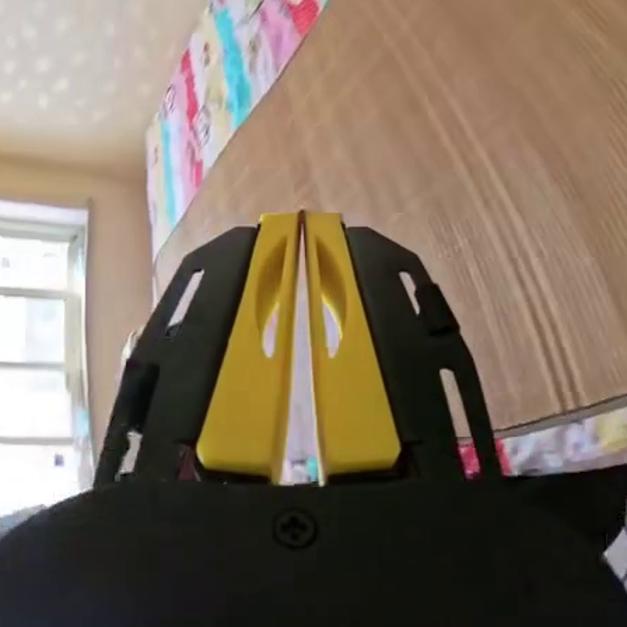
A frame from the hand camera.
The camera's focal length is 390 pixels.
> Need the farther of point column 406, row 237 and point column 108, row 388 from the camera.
I think point column 108, row 388.
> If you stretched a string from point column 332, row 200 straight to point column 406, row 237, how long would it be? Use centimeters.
16 centimetres or so.
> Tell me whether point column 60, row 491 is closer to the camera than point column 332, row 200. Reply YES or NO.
NO.
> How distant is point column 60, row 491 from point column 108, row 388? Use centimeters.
57 centimetres or so.
